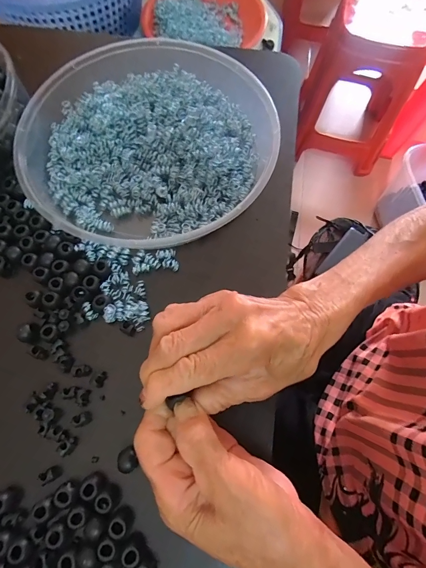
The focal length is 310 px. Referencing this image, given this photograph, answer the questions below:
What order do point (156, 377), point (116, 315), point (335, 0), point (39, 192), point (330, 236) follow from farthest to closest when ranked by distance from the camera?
1. point (335, 0)
2. point (330, 236)
3. point (39, 192)
4. point (116, 315)
5. point (156, 377)

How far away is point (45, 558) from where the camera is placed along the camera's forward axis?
203mm

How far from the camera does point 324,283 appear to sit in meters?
0.253

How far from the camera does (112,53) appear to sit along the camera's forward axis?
32.3 centimetres

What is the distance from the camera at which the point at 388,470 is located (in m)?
0.270

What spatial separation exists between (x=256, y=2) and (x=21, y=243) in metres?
0.548

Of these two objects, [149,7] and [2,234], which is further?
[149,7]

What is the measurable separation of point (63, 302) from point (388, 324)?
0.369 meters

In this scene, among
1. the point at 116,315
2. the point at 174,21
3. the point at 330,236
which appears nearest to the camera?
the point at 116,315

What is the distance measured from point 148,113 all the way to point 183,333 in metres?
0.240

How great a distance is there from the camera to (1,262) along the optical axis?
27.0 cm

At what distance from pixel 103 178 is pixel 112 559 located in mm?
297

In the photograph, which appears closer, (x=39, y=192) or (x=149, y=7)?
(x=39, y=192)

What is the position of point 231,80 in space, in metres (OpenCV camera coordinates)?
(0.019, -0.210, 0.324)

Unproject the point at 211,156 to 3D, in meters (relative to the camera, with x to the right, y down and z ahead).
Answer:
(-0.001, -0.115, 0.284)

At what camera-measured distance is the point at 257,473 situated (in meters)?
0.178

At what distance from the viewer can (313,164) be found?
3.949 ft

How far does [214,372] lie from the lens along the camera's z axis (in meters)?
0.183

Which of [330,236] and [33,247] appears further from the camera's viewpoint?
[330,236]

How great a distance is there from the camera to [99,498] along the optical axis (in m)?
0.213

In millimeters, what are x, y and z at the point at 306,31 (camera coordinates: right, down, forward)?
(428, -1154, 1435)

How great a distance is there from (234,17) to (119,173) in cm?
43.2

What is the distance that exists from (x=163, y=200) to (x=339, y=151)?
1089mm
